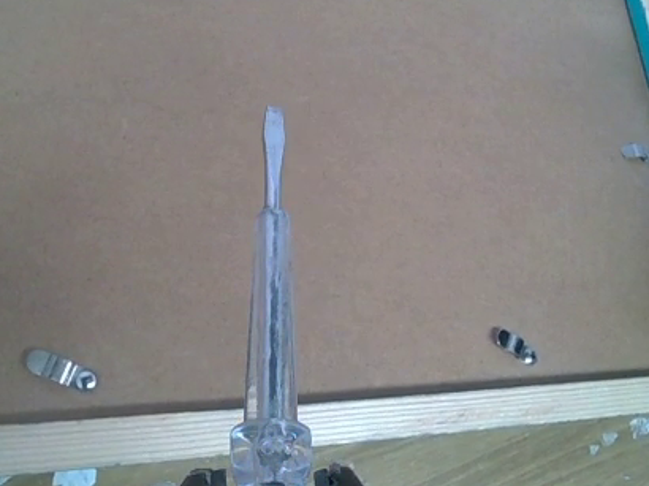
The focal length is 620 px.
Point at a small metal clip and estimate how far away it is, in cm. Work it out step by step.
Position in the image: (45, 363)
Edge pixels: (26, 356), (97, 384)
Size in the image = √((97 − 26)² + (384 − 356)²) = 76 px
Real size ≈ 2.4 cm
Depth = focal length × real size ÷ size in the image = 620 × 2.4 ÷ 76 = 19.6 cm
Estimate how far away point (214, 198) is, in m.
0.24
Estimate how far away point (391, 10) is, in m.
0.30
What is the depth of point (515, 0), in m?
0.33
